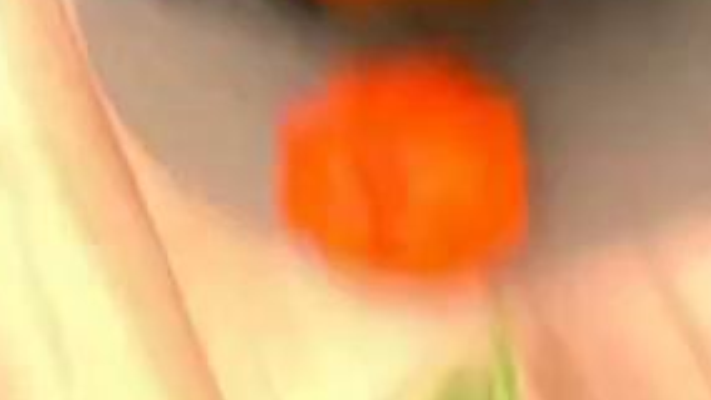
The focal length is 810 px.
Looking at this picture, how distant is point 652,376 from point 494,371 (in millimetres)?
50

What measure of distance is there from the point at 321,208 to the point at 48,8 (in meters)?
0.231

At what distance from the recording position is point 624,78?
0.963ft

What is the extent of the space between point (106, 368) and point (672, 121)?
0.245 metres

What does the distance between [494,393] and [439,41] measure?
0.133 metres

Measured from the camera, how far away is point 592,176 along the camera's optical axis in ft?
0.953

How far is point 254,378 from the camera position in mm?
322

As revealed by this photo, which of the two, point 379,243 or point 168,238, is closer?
point 379,243

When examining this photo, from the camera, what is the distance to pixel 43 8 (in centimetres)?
41.0

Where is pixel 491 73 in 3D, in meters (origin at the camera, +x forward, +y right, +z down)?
(0.312, 0.048, -0.045)

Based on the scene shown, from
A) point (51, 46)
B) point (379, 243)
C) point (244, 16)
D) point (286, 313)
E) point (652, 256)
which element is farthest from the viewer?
point (51, 46)

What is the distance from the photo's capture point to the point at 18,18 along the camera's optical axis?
416 millimetres

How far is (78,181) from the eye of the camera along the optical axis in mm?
378

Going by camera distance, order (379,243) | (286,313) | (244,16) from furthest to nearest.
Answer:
(244,16), (286,313), (379,243)

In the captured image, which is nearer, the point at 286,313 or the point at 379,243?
the point at 379,243

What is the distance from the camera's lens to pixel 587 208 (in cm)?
28.9

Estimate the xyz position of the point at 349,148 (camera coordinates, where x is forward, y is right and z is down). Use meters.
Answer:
(0.259, -0.003, -0.015)

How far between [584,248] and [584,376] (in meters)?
0.043

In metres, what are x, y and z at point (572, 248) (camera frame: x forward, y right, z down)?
(0.288, 0.072, 0.017)

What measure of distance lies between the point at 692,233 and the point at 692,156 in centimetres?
2.5

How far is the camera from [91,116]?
38.3 cm

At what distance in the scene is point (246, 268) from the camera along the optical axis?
33.4 centimetres
